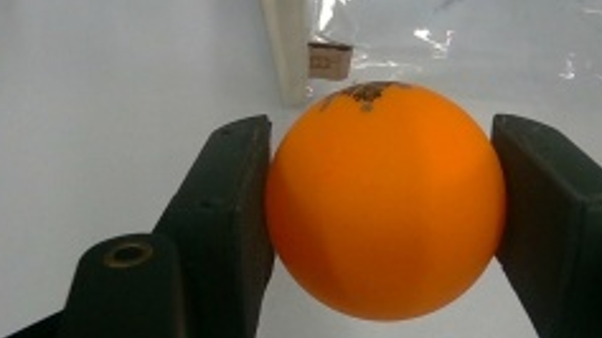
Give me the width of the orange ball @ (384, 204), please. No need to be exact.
approx. 4 cm
